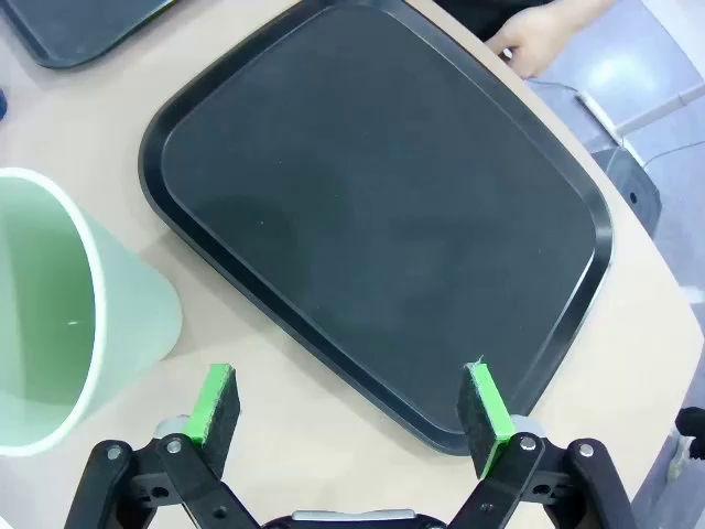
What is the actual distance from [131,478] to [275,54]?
29.0 cm

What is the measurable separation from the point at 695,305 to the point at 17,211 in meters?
2.40

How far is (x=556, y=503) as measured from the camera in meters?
0.09

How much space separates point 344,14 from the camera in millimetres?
286

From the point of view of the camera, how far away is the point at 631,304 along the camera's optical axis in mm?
325

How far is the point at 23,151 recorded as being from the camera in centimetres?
22.3

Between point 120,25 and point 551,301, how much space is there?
1.395ft

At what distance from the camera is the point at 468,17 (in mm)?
358

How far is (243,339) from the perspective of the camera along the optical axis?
0.25 m

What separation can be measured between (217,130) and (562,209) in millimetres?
284

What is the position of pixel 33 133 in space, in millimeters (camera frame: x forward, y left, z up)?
(225, 251, 110)

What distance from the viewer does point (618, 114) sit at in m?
1.48

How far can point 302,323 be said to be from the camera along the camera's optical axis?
0.25m

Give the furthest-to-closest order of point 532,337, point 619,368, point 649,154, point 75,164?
point 649,154
point 619,368
point 532,337
point 75,164

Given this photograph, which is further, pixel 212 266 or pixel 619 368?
pixel 619 368

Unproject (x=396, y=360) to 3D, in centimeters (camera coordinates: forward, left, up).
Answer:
(26.4, -2.8, -5.9)

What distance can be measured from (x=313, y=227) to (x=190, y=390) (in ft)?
0.44

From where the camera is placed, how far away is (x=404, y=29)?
0.30 metres

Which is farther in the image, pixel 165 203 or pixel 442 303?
pixel 442 303

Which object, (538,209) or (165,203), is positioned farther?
(538,209)

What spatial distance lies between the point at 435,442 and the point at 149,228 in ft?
0.80

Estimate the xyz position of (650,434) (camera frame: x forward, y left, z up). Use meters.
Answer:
(0.320, -0.320, -0.173)

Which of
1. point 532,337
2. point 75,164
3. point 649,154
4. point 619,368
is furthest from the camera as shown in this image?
point 649,154
